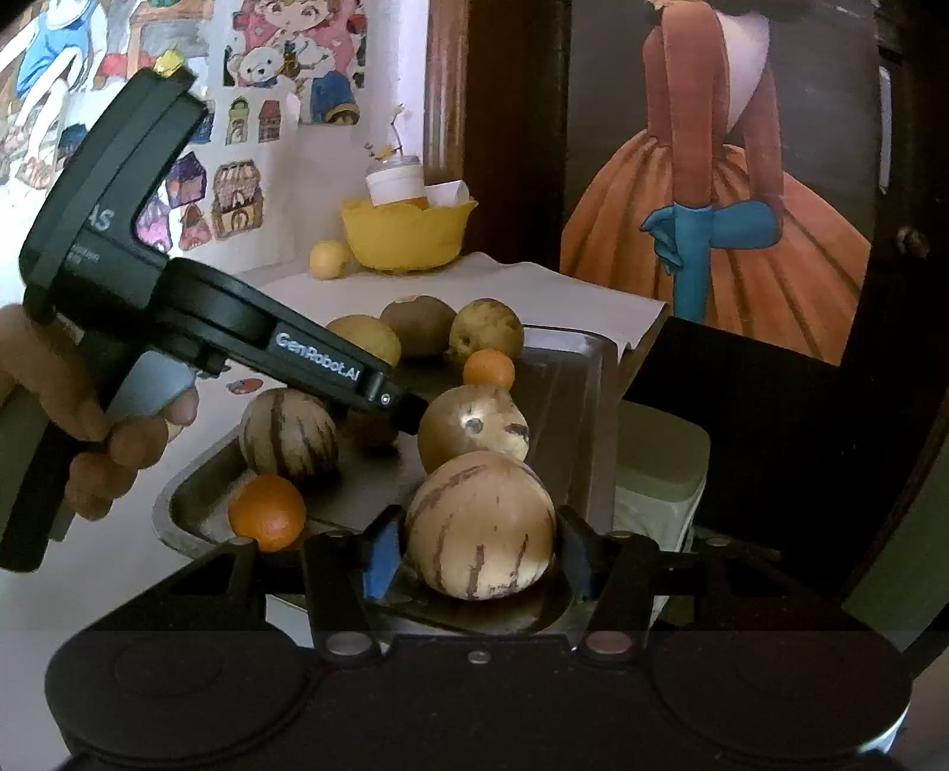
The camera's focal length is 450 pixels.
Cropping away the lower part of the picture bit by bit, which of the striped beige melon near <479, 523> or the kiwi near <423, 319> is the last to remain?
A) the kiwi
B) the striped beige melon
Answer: A
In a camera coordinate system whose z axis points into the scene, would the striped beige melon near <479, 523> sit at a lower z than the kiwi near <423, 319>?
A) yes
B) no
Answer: A
